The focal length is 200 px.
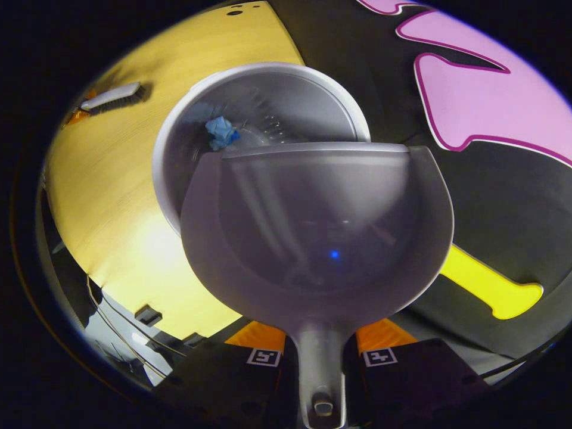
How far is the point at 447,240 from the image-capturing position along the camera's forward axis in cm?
9.4

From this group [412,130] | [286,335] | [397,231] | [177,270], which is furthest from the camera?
[177,270]

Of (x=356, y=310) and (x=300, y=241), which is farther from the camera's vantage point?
(x=300, y=241)

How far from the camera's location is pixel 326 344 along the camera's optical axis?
0.077m

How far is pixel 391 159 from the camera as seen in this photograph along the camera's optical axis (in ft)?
0.461

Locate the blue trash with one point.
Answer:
(221,131)

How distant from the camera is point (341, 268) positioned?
0.464 ft

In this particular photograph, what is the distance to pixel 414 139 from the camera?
0.629 ft

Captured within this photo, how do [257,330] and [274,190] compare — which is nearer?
[257,330]

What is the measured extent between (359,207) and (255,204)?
3.47 inches

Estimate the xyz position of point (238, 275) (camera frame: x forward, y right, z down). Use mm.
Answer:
(138, -38, 53)

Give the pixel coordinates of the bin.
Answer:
(174,149)

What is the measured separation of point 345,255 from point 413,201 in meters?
0.080

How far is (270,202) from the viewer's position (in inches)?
6.34

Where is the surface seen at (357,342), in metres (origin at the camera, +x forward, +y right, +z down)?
(0.070, 0.032, 0.074)

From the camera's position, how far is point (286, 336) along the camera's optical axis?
86 millimetres

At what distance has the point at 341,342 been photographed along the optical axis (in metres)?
0.076

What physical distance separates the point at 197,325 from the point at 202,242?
459 millimetres

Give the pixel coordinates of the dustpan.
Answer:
[317, 238]

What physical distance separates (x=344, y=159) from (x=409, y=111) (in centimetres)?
14.2
